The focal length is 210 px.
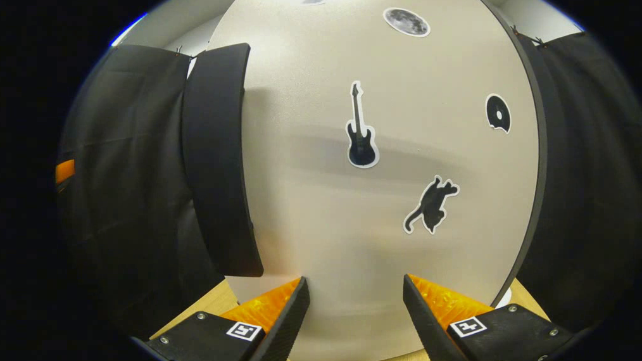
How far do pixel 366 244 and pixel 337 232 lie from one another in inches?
0.99

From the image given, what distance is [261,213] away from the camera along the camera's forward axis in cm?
13.0

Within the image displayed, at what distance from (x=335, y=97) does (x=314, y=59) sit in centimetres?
3.4

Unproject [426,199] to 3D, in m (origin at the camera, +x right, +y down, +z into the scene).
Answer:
(0.076, 0.015, 0.131)

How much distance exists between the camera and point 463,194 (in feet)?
0.44

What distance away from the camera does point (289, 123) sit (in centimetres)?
11.7

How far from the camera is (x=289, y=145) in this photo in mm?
120

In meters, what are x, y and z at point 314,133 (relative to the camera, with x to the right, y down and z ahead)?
(-0.005, -0.032, 0.119)

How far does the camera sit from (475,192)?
13.3 centimetres

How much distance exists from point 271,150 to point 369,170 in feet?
0.21

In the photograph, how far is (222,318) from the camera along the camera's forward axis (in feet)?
0.23

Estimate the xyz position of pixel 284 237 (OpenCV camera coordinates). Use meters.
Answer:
(-0.026, 0.044, 0.134)

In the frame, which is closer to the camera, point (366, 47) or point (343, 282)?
point (366, 47)

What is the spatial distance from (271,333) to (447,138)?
6.97 inches

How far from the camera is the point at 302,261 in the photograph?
13.9 cm

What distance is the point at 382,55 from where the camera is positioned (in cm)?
10.8

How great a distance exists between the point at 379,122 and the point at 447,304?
135mm

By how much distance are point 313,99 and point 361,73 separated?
37 millimetres

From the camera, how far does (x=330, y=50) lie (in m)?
0.11
